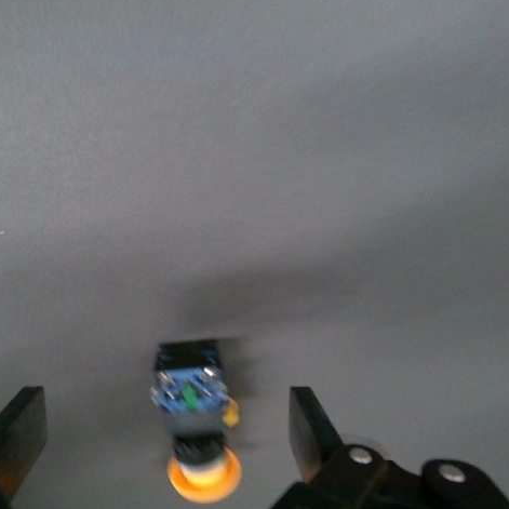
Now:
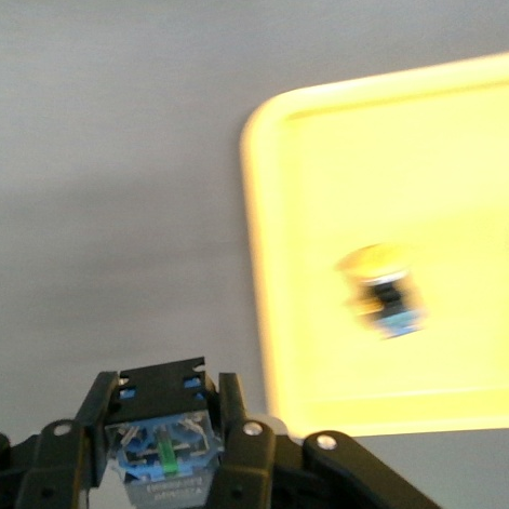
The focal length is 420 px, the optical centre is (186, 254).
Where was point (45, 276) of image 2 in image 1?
[288, 332]
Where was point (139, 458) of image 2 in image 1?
moved
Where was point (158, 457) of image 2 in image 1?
moved
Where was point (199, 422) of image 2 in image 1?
moved
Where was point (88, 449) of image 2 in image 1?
on the gripper
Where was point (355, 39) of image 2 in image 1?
out of view
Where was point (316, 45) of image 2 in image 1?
out of view
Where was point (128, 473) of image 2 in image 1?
moved
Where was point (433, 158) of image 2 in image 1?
out of view
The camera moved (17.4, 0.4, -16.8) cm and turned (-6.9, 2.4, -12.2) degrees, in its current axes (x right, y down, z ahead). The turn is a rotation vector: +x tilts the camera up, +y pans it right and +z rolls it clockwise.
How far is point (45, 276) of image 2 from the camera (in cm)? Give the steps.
Match in image 1: (288, 332)
Lens distortion: small
With the camera's turn undone = (288, 332) rotated by (6.9, -2.4, 12.2) degrees = (255, 298)
Shift in x = 255 - 45 = 210 px
Pixels from centre = 255 - 186 = 69 px
Depth = (focal length * move right - pixels from centre * move ahead) / shift = (420 * 17.4 - 69 * (-16.8)) / 210 = (7308 - (-1159.2)) / 210 = 8467.2 / 210 = 40.3 cm
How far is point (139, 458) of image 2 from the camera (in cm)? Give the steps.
Match in image 1: it moved, so can't triangulate
Estimated depth: about 12.9 cm
